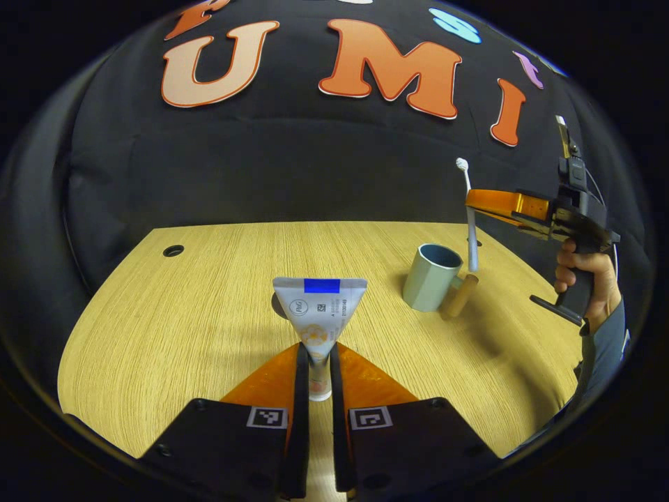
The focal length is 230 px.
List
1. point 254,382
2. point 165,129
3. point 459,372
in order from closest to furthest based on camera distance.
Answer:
point 254,382 < point 459,372 < point 165,129

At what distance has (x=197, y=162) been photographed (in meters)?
0.55

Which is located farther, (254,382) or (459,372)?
(459,372)

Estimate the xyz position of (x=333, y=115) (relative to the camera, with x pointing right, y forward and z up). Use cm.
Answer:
(0.5, 54.0, 44.9)

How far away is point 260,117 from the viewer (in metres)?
0.51

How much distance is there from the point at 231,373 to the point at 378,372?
0.843 feet

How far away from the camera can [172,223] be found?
66.4 cm

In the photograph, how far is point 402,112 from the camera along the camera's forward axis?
55.1 cm

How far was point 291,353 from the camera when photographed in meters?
0.12

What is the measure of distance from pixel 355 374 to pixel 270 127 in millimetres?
676

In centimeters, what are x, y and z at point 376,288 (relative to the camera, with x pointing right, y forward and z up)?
(9.1, 46.3, -9.1)

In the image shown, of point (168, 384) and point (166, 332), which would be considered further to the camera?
point (166, 332)

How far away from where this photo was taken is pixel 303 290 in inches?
4.43

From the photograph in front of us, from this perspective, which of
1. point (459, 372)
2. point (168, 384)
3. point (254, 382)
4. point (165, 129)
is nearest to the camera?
point (254, 382)

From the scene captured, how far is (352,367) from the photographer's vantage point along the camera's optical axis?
10.7 centimetres

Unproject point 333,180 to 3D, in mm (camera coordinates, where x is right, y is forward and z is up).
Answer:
(-1, 687, 256)

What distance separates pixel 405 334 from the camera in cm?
35.4

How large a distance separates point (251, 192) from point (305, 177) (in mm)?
184

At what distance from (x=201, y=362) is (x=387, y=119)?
81.0 centimetres

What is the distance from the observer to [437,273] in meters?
0.36

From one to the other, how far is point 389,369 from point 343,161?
0.63 meters

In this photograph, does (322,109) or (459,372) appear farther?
(322,109)

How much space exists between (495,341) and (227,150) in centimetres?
87.9
